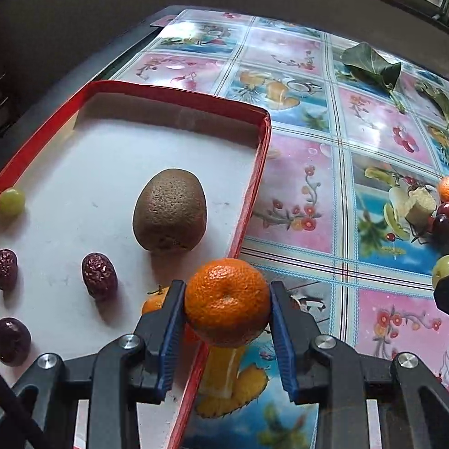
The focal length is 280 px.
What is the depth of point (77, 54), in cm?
121.8
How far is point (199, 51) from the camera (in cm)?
38.5
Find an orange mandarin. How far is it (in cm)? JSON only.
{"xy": [227, 301], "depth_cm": 10.0}
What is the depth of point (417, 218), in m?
0.215
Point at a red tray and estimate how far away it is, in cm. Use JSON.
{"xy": [254, 190], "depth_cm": 18.9}
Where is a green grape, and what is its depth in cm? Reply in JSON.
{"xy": [11, 201], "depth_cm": 17.9}
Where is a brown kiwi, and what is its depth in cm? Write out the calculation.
Location: (170, 209)
Opposite edges: (134, 209), (207, 211)
Apparent span = √((207 - 134)² + (211 - 209)²) = 73 px
Actual span ≈ 4.5 cm
Depth = focal length × actual span / apparent span = 280 × 4.5 / 73 = 17.3 cm
